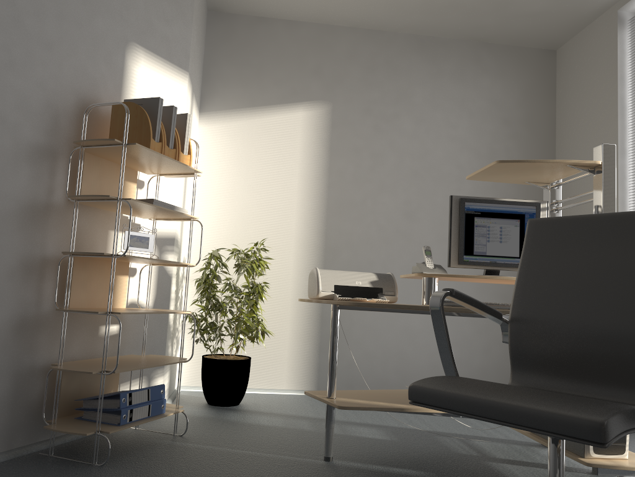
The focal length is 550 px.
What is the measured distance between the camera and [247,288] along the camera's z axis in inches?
151

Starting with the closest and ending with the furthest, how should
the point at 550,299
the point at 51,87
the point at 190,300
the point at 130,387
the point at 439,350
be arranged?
the point at 439,350 → the point at 550,299 → the point at 51,87 → the point at 130,387 → the point at 190,300

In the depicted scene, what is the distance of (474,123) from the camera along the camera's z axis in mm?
4628

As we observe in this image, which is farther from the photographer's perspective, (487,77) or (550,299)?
(487,77)

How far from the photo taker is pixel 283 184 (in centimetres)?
437

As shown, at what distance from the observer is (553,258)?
1.74 m

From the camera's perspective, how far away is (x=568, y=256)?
1704 mm

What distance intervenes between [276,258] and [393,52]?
1.98 meters

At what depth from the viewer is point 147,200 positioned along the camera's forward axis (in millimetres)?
2651

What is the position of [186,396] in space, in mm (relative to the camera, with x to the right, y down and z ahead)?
(-920, 1113, 3877)

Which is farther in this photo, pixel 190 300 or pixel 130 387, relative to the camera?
pixel 190 300

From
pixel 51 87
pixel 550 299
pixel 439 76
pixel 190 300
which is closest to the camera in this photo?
pixel 550 299

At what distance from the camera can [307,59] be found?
4.50m

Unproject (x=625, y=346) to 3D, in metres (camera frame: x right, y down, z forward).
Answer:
(0.83, 0.29, 1.49)

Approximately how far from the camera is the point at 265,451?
2.62 m

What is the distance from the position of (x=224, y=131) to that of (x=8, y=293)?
7.78 feet

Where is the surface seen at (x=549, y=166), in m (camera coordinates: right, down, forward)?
(1.17, -0.36, 2.77)

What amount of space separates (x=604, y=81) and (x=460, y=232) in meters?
2.20

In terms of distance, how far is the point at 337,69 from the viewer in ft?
14.8

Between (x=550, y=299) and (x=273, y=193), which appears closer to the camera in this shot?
(x=550, y=299)

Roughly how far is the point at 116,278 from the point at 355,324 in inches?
80.8

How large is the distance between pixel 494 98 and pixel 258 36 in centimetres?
205

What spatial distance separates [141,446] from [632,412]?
217 centimetres
